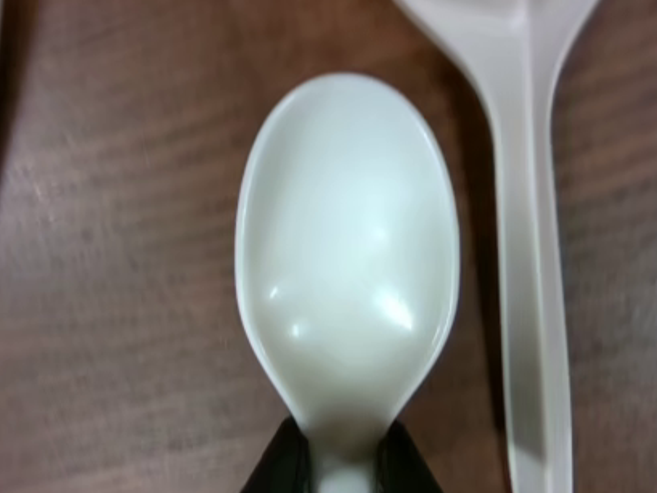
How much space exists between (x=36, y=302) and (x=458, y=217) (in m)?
0.073

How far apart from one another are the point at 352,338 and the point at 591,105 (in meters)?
0.048

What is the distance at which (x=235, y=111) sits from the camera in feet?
0.256

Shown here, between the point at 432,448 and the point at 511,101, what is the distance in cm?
6.2

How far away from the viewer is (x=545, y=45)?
7.0cm

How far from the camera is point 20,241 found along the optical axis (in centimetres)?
8.7

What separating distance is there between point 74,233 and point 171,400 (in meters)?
0.034

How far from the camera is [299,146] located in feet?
0.229

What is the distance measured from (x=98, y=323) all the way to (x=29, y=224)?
0.020 meters

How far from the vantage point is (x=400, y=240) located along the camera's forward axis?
0.070 meters

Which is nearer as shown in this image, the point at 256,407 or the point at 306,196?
the point at 306,196

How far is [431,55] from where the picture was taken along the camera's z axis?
0.074 meters

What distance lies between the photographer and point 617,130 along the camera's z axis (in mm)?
75

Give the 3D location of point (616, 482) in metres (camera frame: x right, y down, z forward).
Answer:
(0.053, 0.044, 0.094)

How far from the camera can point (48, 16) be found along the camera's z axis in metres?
0.076

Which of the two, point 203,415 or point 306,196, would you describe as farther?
point 203,415

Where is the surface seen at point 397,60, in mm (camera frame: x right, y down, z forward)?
(10, -26, 74)

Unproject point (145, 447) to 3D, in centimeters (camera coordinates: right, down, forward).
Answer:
(-3.5, 3.8, 9.9)

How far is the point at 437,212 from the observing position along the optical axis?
0.069 meters
